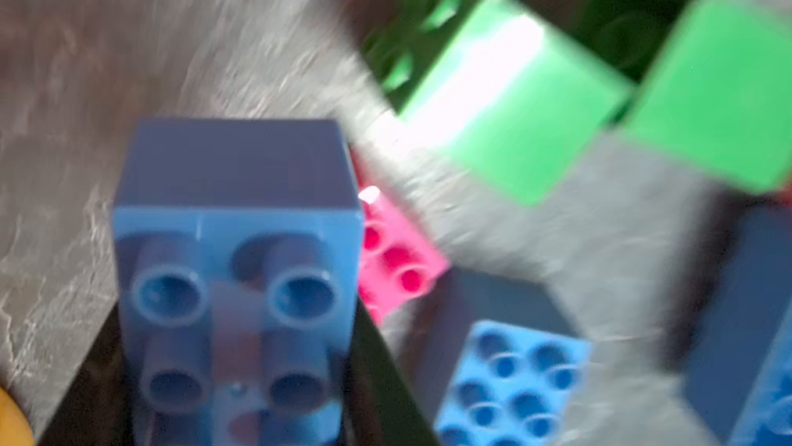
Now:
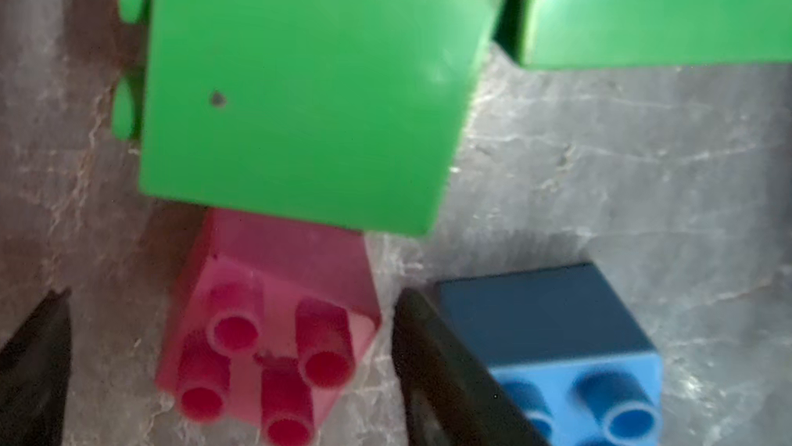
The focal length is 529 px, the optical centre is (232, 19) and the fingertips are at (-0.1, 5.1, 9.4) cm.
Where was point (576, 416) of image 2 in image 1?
[526, 370]
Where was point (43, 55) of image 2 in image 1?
[285, 11]
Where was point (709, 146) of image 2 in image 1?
[643, 235]
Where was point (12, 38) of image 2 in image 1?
out of view
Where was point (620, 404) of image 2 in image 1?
[560, 364]
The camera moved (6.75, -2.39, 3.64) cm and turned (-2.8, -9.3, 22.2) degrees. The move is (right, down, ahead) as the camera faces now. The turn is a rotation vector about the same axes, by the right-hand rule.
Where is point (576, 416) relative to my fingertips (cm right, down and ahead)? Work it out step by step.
Match in image 1: (526, 370)
Lens distortion: small
With the camera's turn undone = (526, 370) rotated by (2.8, 9.3, -22.2) degrees = (763, 211)
Parallax in y = 211 - 416 = -205 px
Pixels from centre = 211 - 19 = 192 px
Depth = (focal length · move down - pixels from centre · move ahead) / parallax = (529 · (-2.39) - 192 · 3.64) / (-205) = (-1264.31 - 698.88) / (-205) = -1963.19 / (-205) = 9.6 cm
Right of the camera ≈ 6.3 cm
Down from the camera ≈ 6.7 cm
Offset = (right, down, depth) - fingertips = (6.3, 6.7, 9.6) - (-0.1, 5.1, 9.4) = (6.4, 1.6, 0.2) cm
Would the fingertips close on that exact spot? no
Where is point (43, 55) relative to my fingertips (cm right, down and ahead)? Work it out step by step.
Match in image 1: (285, 11)
Lens distortion: small
With the camera's turn undone = (285, 11) rotated by (2.8, 9.3, -22.2) degrees = (360, -52)
Parallax in x = 360 - 43 = 317 px
Pixels from centre = 360 - 232 = 128 px
Depth = (focal length · move right - pixels from centre · move ahead) / parallax = (529 · 6.75 - 128 · 3.64) / 317 = (3570.75 - 465.92) / 317 = 3104.83 / 317 = 9.8 cm
Right of the camera = (x - centre x) · depth / focal length = (43 - 232) · 9.8 / 529 = -3.5 cm
Down from the camera = (y - centre y) · depth / focal length = (55 - 19) · 9.8 / 529 = 0.7 cm
Offset = (right, down, depth) - fingertips = (-3.5, 0.7, 9.8) - (-0.1, 5.1, 9.4) = (-3.4, -4.4, 0.4) cm
Would the fingertips close on that exact spot? no
